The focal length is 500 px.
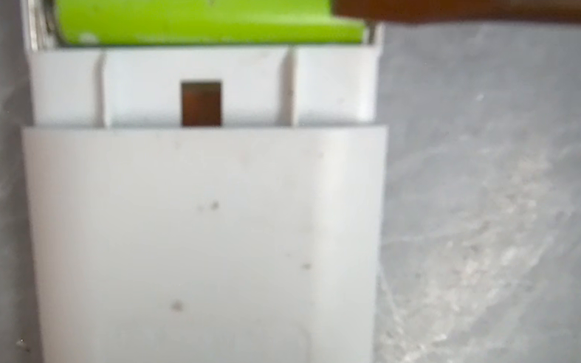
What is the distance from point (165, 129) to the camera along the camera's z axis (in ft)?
0.225

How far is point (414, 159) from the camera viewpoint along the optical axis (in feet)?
0.298

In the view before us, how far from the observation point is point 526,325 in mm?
98

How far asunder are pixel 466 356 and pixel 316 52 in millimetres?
61

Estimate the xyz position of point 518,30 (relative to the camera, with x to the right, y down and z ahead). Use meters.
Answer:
(0.036, -0.022, 0.090)

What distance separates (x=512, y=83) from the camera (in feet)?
0.298

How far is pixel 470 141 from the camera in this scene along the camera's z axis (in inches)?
3.60

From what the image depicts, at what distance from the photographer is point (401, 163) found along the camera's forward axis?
9.1 centimetres

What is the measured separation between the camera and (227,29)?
0.071m

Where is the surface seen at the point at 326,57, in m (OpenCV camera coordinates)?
(0.004, -0.016, 0.072)

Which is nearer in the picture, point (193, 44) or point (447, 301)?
point (193, 44)

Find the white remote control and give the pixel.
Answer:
[201,319]

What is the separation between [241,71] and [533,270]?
0.063m

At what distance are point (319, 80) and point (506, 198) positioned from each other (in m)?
0.042

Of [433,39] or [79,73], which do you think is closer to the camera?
[79,73]

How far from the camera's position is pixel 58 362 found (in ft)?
0.239

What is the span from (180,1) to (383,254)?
0.053m
